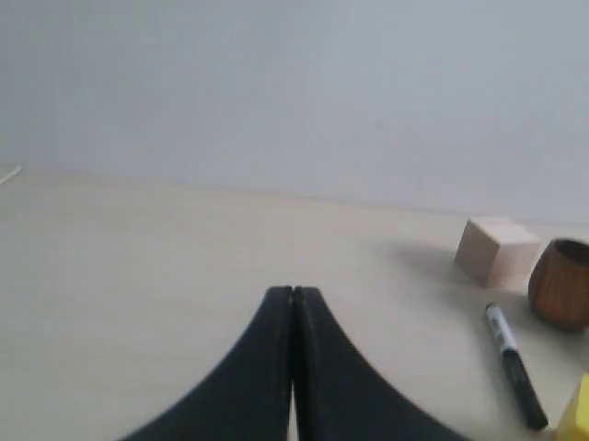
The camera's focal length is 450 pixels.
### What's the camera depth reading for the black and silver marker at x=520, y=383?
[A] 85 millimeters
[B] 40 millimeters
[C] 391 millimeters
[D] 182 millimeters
C

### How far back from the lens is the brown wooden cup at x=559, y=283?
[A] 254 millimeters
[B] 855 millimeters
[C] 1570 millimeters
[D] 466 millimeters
D

